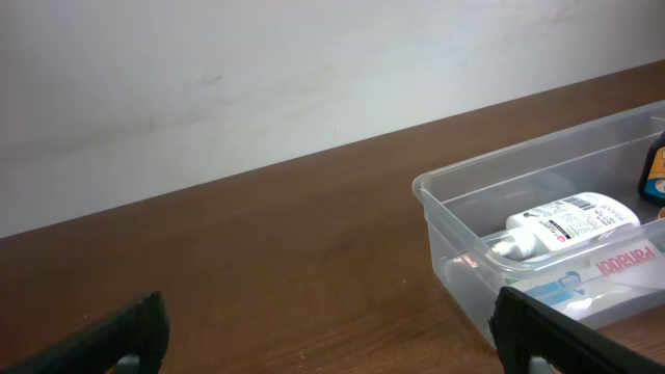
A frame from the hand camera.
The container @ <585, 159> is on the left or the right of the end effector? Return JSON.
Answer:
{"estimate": "right"}
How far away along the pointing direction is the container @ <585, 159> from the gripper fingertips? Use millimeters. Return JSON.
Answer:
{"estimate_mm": 254}
